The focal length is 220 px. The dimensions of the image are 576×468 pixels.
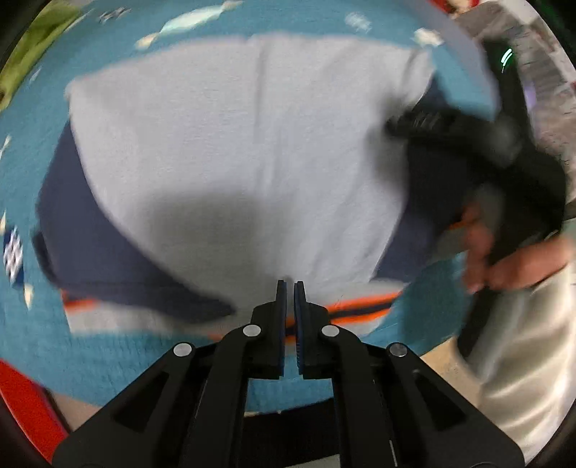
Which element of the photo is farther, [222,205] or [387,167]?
[387,167]

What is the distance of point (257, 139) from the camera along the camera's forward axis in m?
0.149

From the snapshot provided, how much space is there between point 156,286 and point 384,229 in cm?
17.8

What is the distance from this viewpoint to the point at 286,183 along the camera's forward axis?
15.2 centimetres

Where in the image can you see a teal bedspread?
[107, 360]

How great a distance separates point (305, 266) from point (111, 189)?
0.156m

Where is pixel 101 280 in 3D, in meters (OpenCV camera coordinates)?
(-0.139, 0.036, 0.119)

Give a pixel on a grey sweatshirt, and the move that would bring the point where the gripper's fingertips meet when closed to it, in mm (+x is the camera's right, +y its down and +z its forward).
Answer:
[251, 143], offset (-25, -98, 18)

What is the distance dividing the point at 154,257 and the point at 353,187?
15.4 cm

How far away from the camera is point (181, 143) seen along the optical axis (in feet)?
0.454

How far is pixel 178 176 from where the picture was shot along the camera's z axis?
0.450 ft

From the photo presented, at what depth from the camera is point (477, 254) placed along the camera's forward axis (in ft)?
0.288

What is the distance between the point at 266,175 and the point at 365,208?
0.079 m

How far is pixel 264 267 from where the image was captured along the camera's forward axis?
0.471ft

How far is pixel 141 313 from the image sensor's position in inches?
4.93

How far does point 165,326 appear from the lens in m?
0.129

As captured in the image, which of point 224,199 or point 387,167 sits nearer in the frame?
point 224,199

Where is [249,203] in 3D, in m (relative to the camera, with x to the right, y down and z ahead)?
(-0.025, -0.020, 0.146)
